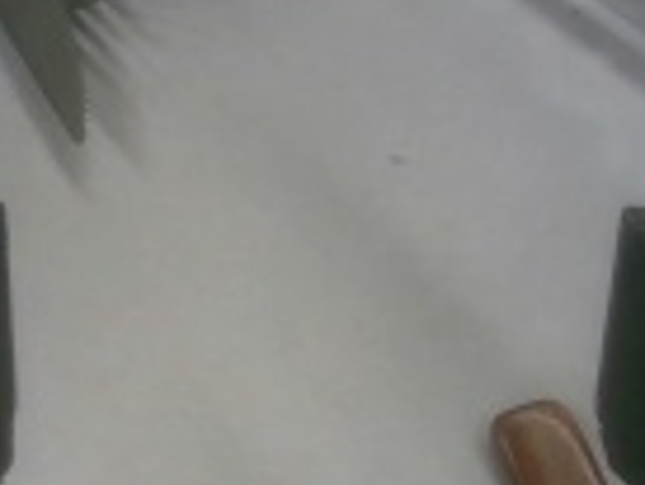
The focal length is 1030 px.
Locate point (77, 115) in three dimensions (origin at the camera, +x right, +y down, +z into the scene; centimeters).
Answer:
(-5.8, -3.0, 23.4)

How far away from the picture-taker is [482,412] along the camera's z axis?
0.672ft

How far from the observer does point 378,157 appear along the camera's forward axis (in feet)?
0.770

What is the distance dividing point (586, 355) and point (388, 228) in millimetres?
48

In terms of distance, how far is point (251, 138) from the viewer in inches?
9.45

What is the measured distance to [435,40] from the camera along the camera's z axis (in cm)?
25.0

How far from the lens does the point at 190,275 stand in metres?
0.224

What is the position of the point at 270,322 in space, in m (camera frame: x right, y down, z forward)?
(-0.011, 0.017, 0.217)

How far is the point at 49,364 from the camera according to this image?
0.216 meters

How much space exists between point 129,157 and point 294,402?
73 millimetres

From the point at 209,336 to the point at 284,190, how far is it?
0.039 metres

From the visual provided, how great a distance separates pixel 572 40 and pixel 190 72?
9.1cm

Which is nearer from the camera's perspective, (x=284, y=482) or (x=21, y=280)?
(x=284, y=482)

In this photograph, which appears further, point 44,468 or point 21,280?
point 21,280

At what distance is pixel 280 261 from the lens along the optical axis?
224 mm

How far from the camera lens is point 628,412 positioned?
102 millimetres

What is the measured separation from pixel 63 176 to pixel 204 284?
0.154 ft

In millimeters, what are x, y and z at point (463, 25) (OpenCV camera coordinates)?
(34, -53, 251)

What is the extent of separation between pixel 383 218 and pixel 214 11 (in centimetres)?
7.6

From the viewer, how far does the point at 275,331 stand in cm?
21.6
